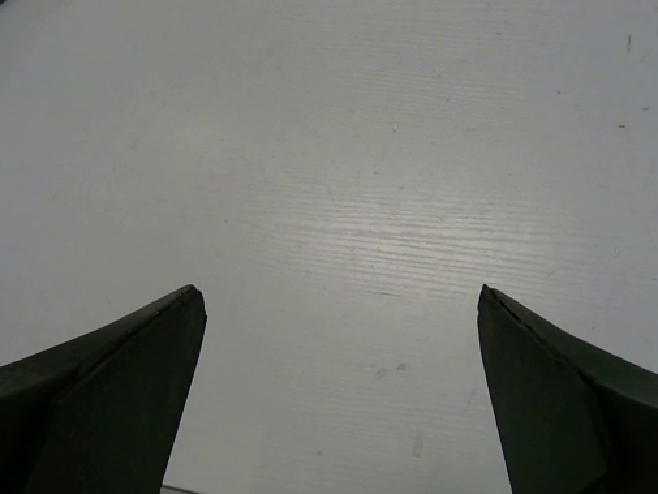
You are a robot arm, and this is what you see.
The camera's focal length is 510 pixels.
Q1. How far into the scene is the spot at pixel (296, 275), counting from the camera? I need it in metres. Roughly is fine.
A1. Approximately 0.38 metres

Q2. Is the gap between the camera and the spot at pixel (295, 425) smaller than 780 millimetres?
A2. Yes

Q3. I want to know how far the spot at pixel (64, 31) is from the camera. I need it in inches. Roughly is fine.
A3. Approximately 19 inches

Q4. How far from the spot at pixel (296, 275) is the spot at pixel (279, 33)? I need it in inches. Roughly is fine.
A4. Approximately 8 inches

